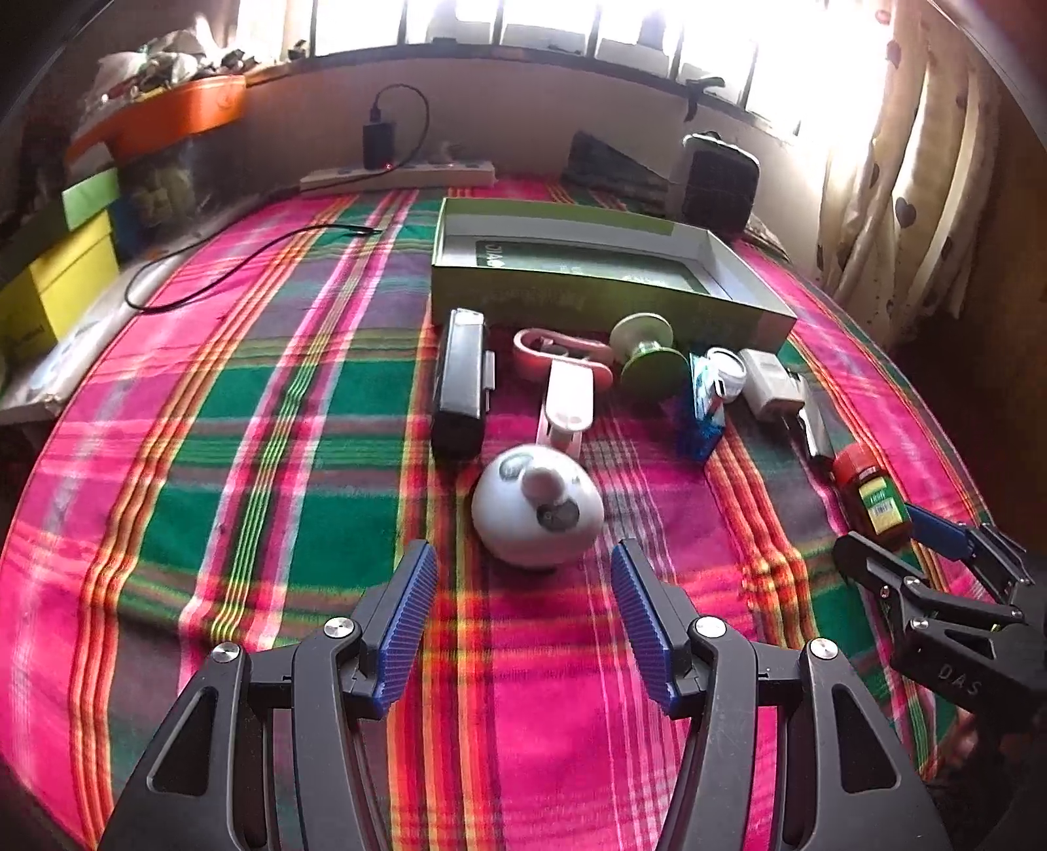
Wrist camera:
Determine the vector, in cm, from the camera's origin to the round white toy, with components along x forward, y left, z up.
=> (12.2, -0.4, -1.8)
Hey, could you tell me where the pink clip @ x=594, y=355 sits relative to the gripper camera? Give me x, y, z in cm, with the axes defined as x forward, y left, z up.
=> (18.6, -3.4, 4.2)
